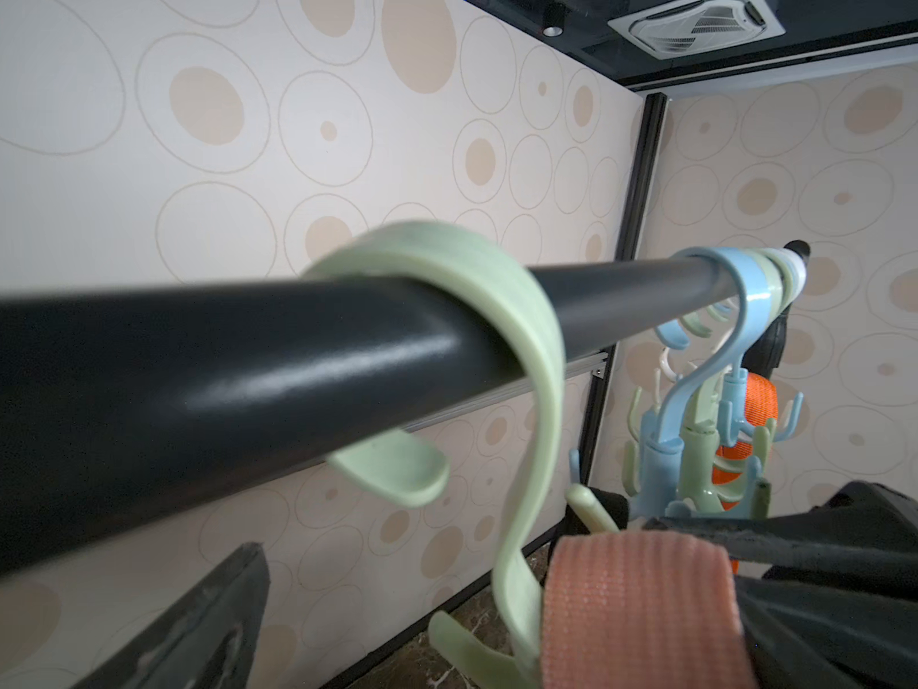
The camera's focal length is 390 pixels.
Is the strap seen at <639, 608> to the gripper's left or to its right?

right

